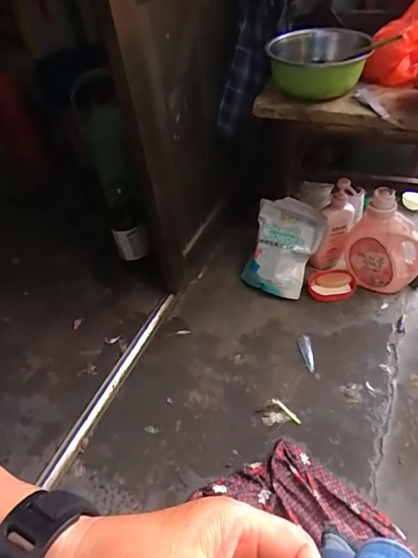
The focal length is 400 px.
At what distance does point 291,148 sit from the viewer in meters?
1.123

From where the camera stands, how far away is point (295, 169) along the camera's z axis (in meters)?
1.110

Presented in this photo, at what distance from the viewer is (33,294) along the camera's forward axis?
45.37 inches

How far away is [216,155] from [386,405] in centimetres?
72.0

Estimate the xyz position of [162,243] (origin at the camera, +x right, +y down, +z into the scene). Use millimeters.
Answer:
(-123, -93, 1049)

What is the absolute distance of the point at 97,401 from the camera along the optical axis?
88.2 centimetres

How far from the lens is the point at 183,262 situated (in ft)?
3.494

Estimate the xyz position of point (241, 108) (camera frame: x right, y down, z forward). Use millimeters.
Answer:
(84, -437, 1015)

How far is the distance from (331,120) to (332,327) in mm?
465

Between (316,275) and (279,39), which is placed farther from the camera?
(316,275)

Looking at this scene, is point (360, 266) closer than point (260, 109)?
No

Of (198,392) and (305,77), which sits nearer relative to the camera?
(305,77)

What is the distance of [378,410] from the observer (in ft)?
2.682

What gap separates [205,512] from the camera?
8.27 inches

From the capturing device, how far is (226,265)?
3.652ft

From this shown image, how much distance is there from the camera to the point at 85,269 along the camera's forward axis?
116.7cm

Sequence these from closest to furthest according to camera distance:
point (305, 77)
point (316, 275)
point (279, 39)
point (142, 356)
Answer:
point (305, 77) → point (279, 39) → point (142, 356) → point (316, 275)

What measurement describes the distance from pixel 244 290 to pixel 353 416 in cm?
40.8

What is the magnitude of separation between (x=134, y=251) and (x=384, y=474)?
77.1 centimetres

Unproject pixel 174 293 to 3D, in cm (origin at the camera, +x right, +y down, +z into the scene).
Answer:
(-9.3, 4.0, 106.5)

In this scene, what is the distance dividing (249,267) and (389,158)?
0.569 metres

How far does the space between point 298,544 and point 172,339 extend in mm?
778

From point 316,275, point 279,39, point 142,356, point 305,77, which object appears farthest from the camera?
point 316,275
